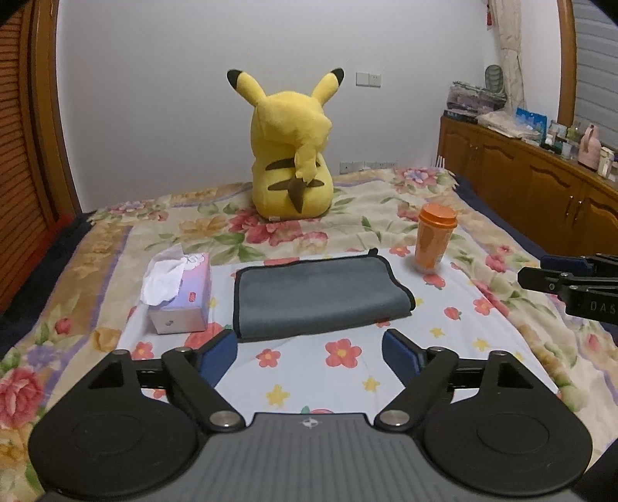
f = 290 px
The camera depth at the grey towel at column 321, row 297 is 50.1 cm.
The camera is separated from the orange lidded cup at column 435, row 239 by 53.7 cm.
The z-distance from the camera to the smoother pale flowered sheet at column 328, row 371 is 39.1 cm.
The estimated distance from the orange lidded cup at column 435, row 239 to the bed at column 502, row 309 is 21.0 cm.
The distance between the lens and the tissue box at column 182, row 294 is 42.7 cm.
From the look of it, the bed at column 502, row 309 is 49.8 cm from the camera.
Comparing pixel column 217, row 412 and the plump yellow plush toy at column 292, row 155, the more distant object is the plump yellow plush toy at column 292, row 155.
